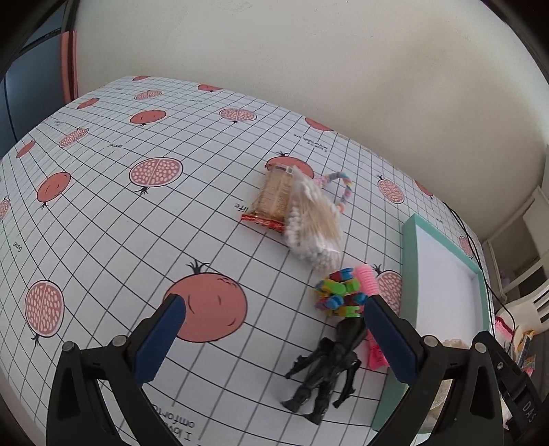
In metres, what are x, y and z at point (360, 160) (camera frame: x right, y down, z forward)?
(0.172, -0.149, 0.374)

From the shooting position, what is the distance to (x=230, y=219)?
21.8cm

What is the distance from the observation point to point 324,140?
0.381 metres

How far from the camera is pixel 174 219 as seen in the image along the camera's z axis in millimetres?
200

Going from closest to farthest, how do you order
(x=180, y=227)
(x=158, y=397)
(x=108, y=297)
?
1. (x=158, y=397)
2. (x=108, y=297)
3. (x=180, y=227)

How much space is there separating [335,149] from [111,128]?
0.431 metres

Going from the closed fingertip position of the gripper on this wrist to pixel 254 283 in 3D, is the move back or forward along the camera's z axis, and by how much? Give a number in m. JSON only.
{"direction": "forward", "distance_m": 0.055}

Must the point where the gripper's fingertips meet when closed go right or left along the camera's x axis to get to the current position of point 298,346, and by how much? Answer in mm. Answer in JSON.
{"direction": "right", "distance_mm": 21}

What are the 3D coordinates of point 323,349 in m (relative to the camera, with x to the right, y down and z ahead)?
(0.039, 0.089, 0.145)

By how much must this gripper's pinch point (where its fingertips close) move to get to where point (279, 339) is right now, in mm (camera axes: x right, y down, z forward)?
(6, 52, 32)

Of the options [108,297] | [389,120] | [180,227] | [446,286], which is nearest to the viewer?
[108,297]

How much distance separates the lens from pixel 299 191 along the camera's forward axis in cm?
20.2

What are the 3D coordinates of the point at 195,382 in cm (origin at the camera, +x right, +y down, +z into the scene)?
(-5.9, 11.2, 12.5)

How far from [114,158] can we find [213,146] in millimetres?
154

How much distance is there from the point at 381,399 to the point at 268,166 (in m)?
0.317

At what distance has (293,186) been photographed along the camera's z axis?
8.18 inches

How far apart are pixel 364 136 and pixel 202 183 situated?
42.2 cm

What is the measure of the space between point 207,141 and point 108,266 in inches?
8.85

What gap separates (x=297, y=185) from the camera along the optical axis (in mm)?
204

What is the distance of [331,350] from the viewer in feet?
0.467

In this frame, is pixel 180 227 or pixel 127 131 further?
pixel 127 131

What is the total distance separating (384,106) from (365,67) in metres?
0.105

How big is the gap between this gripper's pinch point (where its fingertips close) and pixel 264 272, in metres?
0.065

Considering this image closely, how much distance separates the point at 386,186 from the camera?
1.149ft

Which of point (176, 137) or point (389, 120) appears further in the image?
point (389, 120)

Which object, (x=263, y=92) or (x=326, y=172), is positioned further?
(x=263, y=92)

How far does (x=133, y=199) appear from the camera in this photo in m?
0.200
